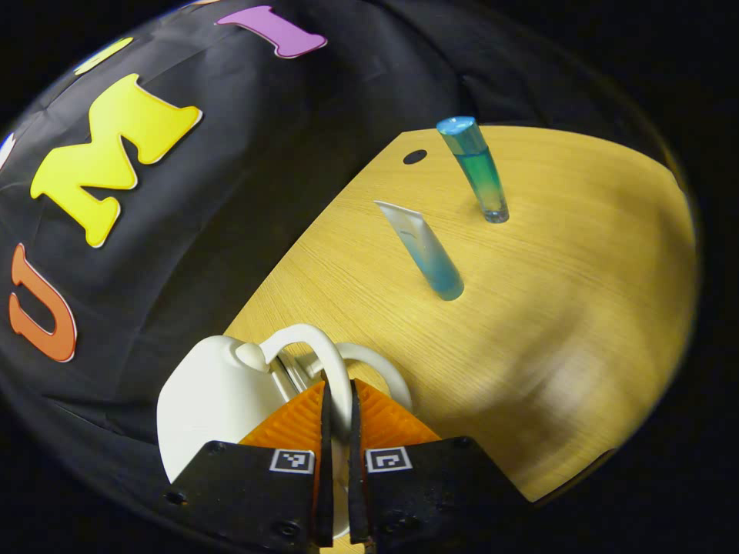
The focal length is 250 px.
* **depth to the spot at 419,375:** 8 inches
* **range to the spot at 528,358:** 6 inches
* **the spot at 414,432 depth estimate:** 3 inches
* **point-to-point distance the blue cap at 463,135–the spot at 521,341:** 7 inches
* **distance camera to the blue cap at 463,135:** 6 inches
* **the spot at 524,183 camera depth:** 10 inches
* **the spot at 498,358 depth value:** 7 inches
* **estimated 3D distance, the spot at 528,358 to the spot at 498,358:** 1 inch
